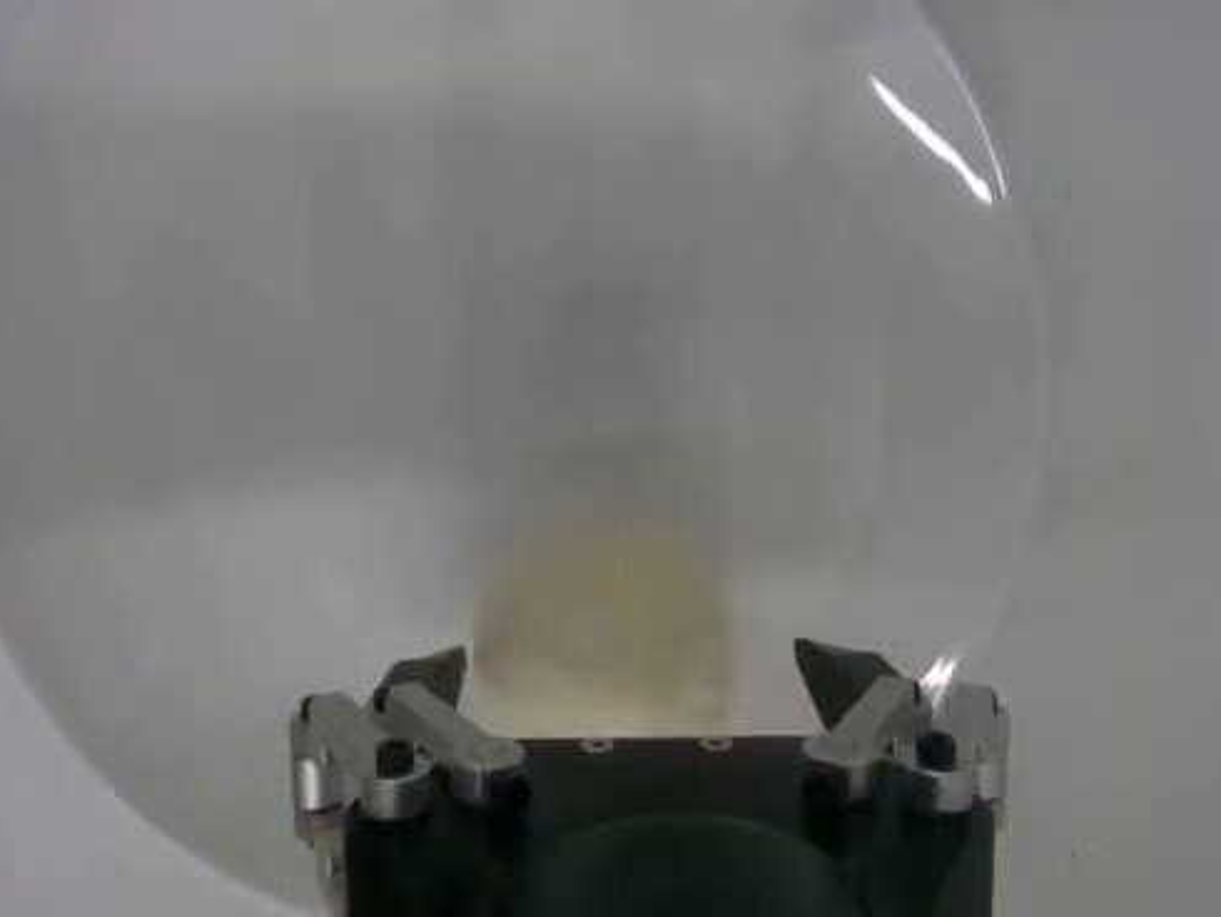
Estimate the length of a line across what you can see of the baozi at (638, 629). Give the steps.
Physical size ≈ 8.2 cm
Endpoints: (477, 629), (728, 629)
Size in the image = 728 − 477 = 251 px
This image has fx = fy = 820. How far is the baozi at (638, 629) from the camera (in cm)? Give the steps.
Depth = focal length × physical size ÷ size in the image = 820 × 8.2 ÷ 251 = 26.8 cm
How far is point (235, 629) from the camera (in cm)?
23.0
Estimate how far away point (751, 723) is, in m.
0.27
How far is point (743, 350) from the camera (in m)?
0.26
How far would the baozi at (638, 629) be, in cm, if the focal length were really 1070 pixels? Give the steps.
Depth = focal length × physical size ÷ size in the image = 1070 × 8.2 ÷ 251 = 35.0 cm
